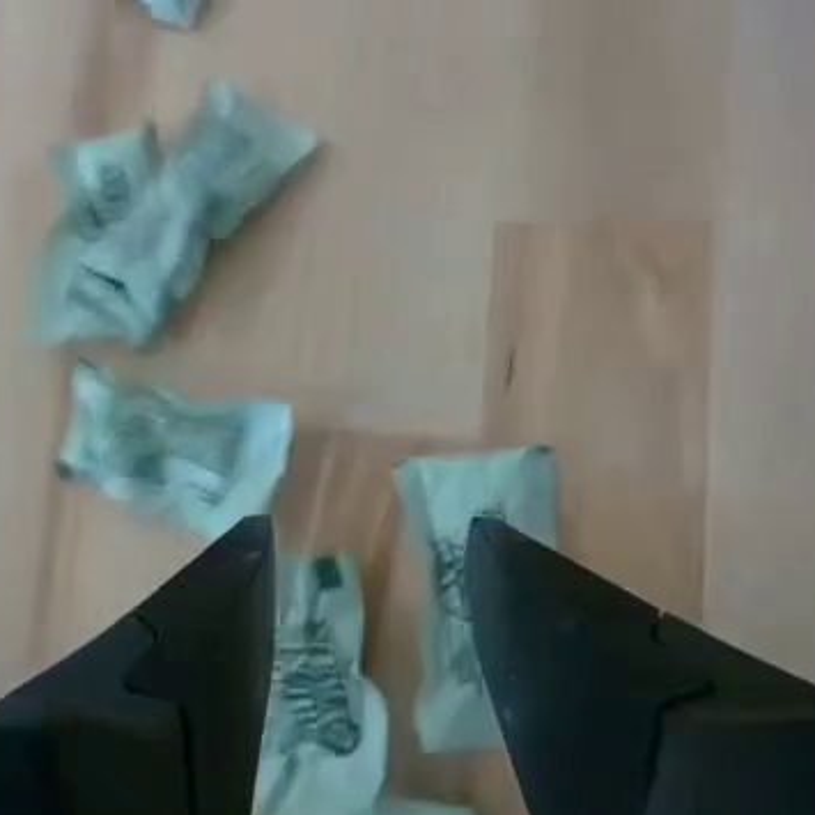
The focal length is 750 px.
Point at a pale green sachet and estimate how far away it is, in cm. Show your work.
Pixel: (177, 458)
Opposite edges: (160, 514), (183, 400)
Size in pixels = sqrt((183 - 160)^2 + (514 - 400)^2) = 116 px
Real size: about 2.6 cm
Depth = focal length * real size / size in pixels = 750 * 2.6 / 116 = 16.8 cm
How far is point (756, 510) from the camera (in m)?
0.141
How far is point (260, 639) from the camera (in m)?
0.088
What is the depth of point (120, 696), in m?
0.058
